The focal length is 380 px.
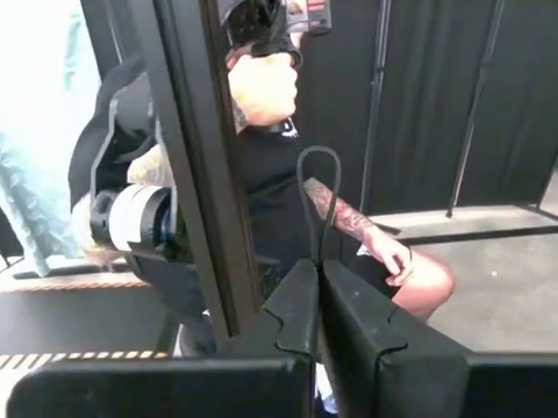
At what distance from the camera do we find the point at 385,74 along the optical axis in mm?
1746

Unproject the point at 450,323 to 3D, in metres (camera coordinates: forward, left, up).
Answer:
(1.658, -0.769, -0.513)

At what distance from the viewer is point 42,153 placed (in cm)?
166.8

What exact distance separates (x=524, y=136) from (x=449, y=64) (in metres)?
0.660

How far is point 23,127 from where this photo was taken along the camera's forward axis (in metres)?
1.593

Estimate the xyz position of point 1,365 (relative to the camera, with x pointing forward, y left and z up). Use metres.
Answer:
(1.511, 1.107, -0.625)

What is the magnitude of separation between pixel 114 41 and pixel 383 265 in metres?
1.322

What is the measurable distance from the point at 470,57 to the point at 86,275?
219.4cm

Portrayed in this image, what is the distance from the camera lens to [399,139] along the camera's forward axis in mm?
1945

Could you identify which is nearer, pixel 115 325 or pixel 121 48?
pixel 121 48

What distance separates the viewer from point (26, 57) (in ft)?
4.720

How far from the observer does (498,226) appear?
217.7 centimetres

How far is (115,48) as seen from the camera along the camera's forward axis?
1479 mm

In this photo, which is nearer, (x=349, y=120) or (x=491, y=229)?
(x=349, y=120)

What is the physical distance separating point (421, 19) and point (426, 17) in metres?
0.021

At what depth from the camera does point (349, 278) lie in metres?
0.090

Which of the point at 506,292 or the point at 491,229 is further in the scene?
the point at 491,229
